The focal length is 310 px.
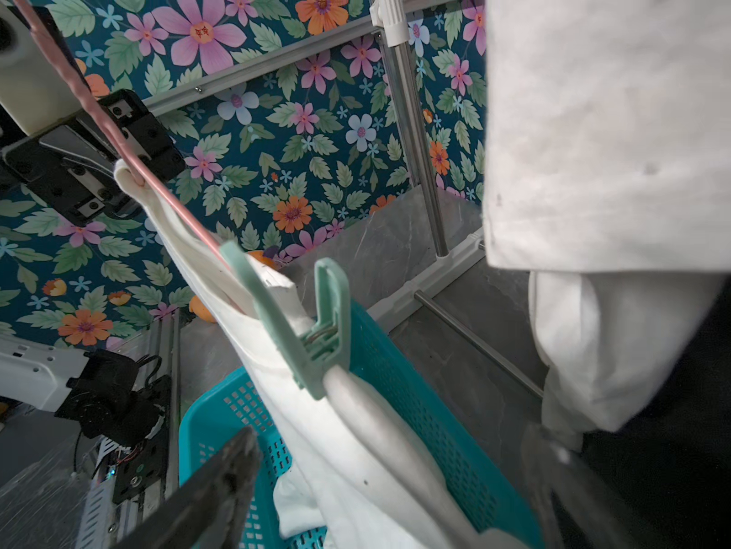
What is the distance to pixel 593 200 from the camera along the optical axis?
0.066 m

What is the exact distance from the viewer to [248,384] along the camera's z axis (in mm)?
441

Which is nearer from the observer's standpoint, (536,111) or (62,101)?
(536,111)

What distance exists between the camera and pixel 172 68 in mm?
607

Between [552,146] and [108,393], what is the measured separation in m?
0.601

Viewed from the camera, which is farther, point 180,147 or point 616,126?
point 180,147

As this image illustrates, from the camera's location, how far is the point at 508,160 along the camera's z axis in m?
0.080

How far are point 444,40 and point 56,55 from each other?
620mm

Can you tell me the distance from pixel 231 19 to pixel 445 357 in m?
0.713

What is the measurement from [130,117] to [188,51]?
0.460 metres

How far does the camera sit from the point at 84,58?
56.0 centimetres

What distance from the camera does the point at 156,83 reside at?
1.998 ft

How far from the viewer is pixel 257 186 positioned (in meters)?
0.774

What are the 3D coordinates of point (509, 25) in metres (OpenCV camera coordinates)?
(0.033, -0.053, 0.068)

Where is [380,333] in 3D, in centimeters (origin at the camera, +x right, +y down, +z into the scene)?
(2.2, 6.9, 39.4)

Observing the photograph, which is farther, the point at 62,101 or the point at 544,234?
the point at 62,101

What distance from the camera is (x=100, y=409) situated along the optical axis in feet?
1.532

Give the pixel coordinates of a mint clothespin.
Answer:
[288,335]
